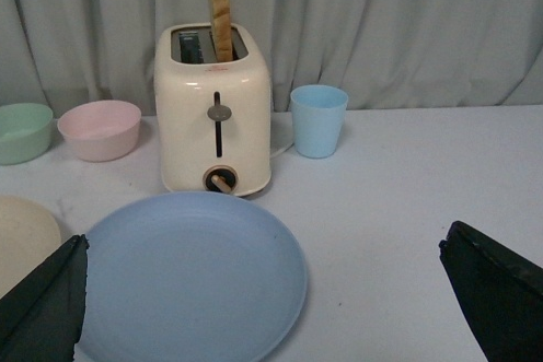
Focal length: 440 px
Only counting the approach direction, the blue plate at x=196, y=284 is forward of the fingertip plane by 215 millimeters.
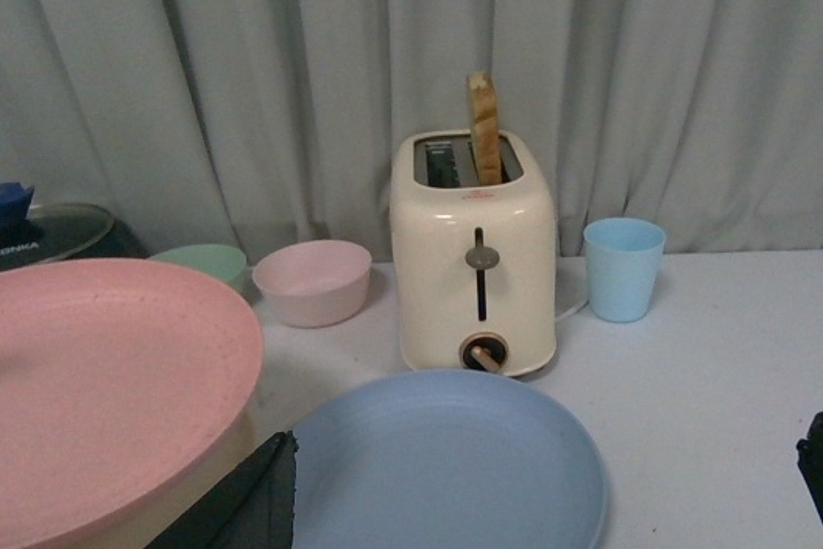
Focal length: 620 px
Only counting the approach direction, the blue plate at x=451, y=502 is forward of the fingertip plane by 216 millimeters.
